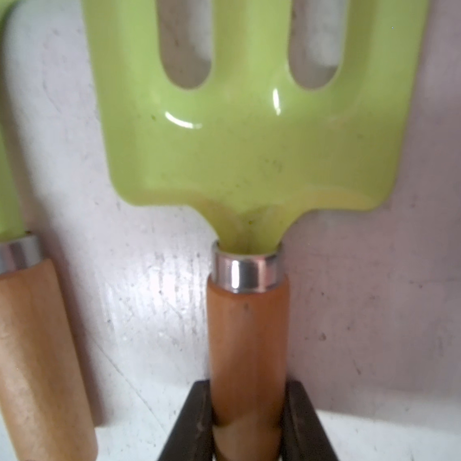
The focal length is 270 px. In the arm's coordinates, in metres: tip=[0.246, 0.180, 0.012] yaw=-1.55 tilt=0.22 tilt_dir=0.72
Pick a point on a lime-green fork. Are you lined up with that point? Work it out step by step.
Lime-green fork: pixel (247, 142)
Going straight down, the gripper lands at: (255, 397)
Gap right in the image ≈ -0.002 m
Gap up in the image ≈ 0.079 m
Image right, in the arm's axes = (cos(yaw), sin(yaw)) = (cos(-1.55), sin(-1.55)) = (0.021, -1.000)
Image up, in the arm's axes = (-sin(yaw), cos(yaw)) = (1.000, 0.021)
Move = gap right × image right + gap up × image up = -0.002 × (0.021, -1.000) + 0.079 × (1.000, 0.021) = (0.079, 0.004) m
Target = tip + move = (0.246, 0.180) + (0.079, 0.004) = (0.325, 0.184) m
Distance to move = √(0.079² + 0.004²) = 0.079 m
Lined up (within 0.02 m)? 0.079 ≥ 0.02, so no
